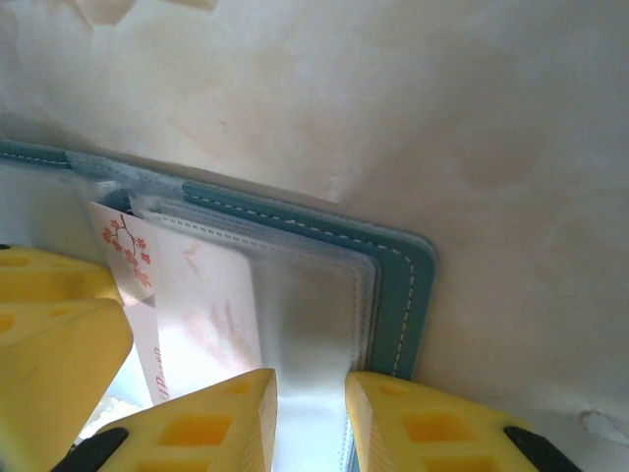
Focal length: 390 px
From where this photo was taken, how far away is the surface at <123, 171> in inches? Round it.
4
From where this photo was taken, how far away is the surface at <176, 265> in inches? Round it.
4
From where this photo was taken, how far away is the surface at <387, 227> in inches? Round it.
3
